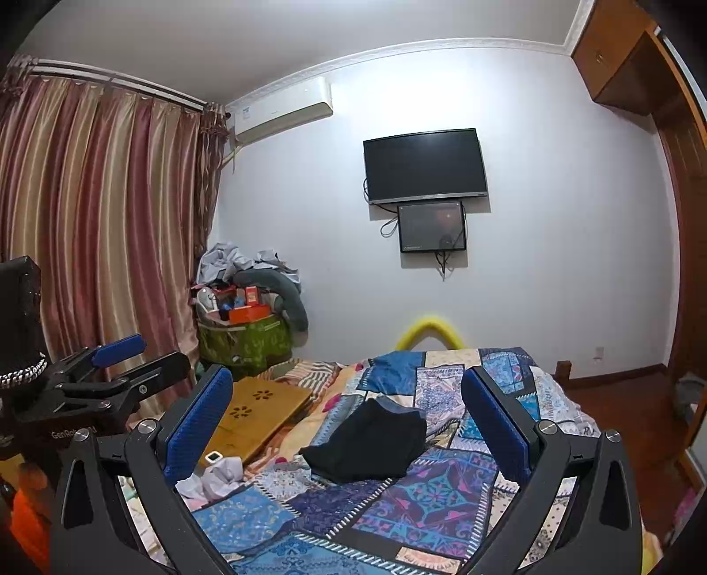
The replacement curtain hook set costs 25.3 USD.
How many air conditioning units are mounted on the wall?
There is one air conditioning unit on the wall.
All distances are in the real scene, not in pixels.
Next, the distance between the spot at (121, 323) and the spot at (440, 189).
2.03 meters
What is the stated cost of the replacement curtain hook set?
25.3 USD
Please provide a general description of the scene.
The photo shows a bedroom with pale walls, striped curtains and a bed spread with patchwork-patterned fabric. Various belongings are gathered in the corner, and electrical appliances are mounted on the wall. Parts of a black and blue gripper are visible in the foreground.
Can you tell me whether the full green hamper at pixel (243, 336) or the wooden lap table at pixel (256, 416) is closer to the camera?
It's the wooden lap table.
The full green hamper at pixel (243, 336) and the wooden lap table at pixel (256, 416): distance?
Estimated: 0.90 meters.
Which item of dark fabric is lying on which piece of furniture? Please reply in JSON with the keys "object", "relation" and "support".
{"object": "black cloth", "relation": "on", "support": "bed"}
